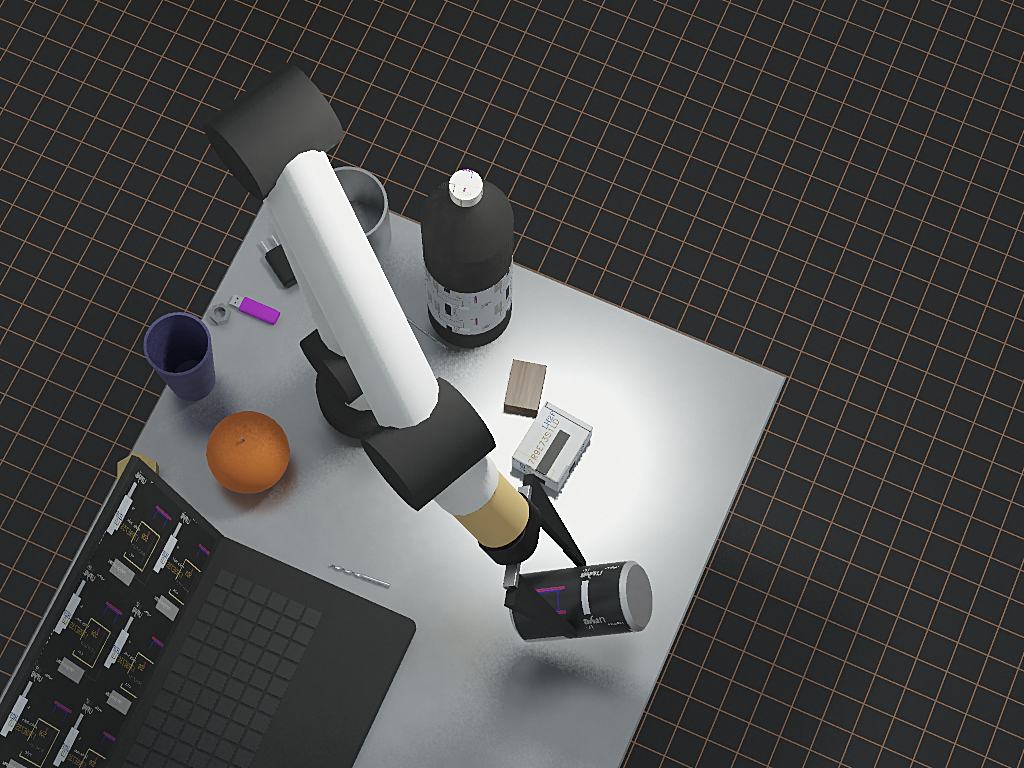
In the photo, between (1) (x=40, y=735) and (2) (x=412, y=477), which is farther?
(1) (x=40, y=735)

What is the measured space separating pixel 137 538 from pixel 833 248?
1296mm

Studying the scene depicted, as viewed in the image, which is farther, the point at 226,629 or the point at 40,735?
the point at 226,629

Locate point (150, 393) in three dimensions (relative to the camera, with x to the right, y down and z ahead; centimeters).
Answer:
(-49.5, 1.3, 277.8)

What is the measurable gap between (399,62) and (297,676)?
1221 mm

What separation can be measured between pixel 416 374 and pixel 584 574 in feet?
1.05

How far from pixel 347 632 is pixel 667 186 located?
1.10 meters

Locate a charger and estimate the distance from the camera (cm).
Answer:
(280, 264), 212.1 cm

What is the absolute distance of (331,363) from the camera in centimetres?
191.3

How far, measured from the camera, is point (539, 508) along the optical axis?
1.84 meters

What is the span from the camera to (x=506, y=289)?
79.23 inches

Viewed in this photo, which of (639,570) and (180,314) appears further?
(180,314)

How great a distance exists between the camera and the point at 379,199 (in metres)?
2.12

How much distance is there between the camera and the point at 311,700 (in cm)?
197.8

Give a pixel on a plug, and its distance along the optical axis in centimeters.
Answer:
[255,309], 211.5 centimeters

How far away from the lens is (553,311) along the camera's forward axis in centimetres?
212.5

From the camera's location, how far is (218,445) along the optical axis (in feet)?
6.57

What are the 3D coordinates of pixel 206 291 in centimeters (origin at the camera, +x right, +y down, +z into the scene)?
(-42.6, -12.9, 282.7)

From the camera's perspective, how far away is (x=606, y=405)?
2.09 metres
